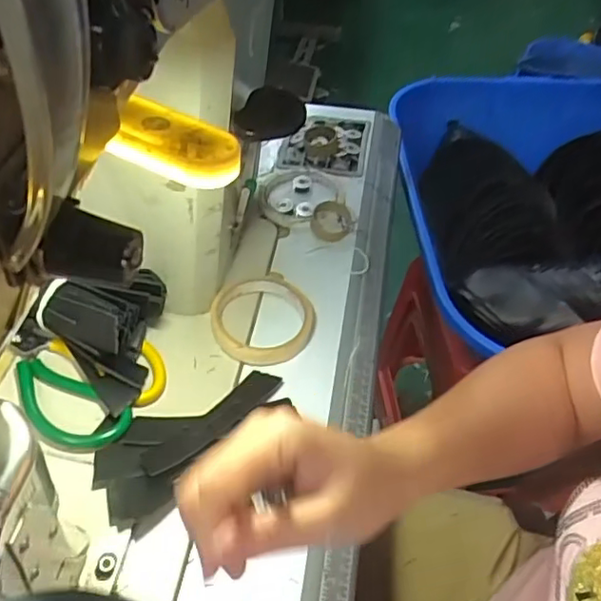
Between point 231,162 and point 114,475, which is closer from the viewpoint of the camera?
point 231,162

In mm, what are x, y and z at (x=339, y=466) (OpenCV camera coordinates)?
(17, 74, 274)

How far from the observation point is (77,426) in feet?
1.571

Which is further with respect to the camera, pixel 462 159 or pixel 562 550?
pixel 462 159

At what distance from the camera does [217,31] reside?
1.162ft

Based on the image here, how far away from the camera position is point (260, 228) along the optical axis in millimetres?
642

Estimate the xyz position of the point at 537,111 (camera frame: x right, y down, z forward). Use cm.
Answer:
(40.5, -32.2, 105.5)

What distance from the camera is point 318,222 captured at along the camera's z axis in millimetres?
636

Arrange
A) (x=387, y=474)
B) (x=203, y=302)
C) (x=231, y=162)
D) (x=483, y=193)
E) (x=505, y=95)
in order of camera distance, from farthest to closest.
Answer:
(x=505, y=95) → (x=483, y=193) → (x=203, y=302) → (x=387, y=474) → (x=231, y=162)

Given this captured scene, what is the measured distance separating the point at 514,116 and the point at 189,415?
0.820 metres

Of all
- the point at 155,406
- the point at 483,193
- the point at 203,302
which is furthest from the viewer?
the point at 483,193

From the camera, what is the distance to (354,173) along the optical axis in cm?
71.3

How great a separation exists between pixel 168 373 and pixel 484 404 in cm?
25.4

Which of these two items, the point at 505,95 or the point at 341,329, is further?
the point at 505,95

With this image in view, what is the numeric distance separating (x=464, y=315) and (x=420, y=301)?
35.0cm

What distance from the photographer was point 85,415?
0.479 meters

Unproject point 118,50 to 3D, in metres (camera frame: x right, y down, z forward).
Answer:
(-0.044, -0.061, 0.150)

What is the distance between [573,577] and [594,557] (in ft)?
0.052

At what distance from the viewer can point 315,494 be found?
0.874 feet

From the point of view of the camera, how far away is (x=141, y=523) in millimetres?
425

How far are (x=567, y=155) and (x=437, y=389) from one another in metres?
0.456

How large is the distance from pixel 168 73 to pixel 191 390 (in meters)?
0.246

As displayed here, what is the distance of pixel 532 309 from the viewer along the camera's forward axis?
2.260ft
